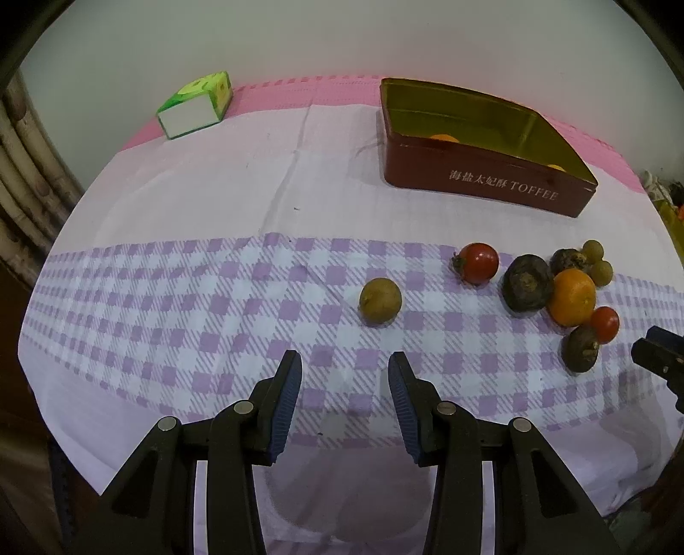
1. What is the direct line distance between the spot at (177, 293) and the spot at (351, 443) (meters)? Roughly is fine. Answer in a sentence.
Taking depth into account, the spot at (177, 293) and the spot at (351, 443) are 0.16 meters apart.
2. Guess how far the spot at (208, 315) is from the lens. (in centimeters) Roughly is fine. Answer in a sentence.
The camera sees the spot at (208, 315) at a depth of 16 centimeters.
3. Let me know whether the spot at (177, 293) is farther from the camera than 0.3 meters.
no
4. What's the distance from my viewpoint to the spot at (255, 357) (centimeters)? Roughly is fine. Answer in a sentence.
The spot at (255, 357) is at a depth of 15 centimeters.
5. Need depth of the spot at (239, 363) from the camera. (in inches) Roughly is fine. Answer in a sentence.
The spot at (239, 363) lies at roughly 6 inches from the camera.
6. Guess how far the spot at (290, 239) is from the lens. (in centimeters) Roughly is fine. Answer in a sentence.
The spot at (290, 239) lies at roughly 19 centimeters from the camera.
